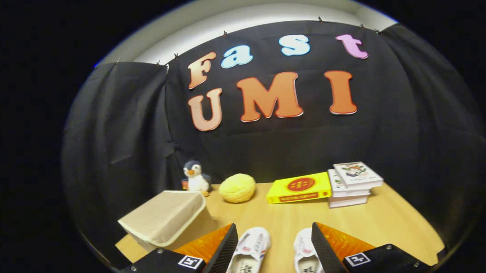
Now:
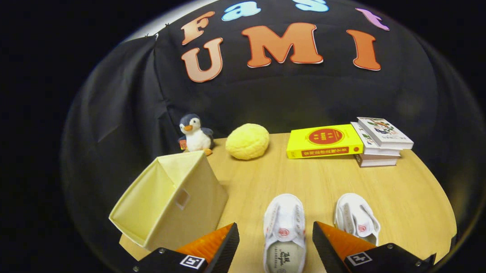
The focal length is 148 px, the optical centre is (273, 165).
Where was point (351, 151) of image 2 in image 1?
[320, 195]
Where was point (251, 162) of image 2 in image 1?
[238, 205]
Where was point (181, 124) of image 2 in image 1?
[185, 168]
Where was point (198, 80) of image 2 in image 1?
[202, 129]
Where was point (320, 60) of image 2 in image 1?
[300, 112]
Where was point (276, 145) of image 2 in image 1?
[261, 193]
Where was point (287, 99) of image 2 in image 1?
[273, 152]
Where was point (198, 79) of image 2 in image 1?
[202, 128]
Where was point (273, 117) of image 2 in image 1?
[261, 169]
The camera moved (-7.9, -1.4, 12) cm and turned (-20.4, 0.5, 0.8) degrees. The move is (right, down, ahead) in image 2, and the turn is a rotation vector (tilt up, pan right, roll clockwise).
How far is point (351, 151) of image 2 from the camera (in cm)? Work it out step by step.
In image 1: (320, 195)
Lens distortion: too large to triangulate
Estimated depth ≈ 45.8 cm
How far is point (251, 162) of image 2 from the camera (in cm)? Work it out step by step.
In image 1: (238, 205)
Lens distortion: too large to triangulate
Estimated depth ≈ 55.2 cm
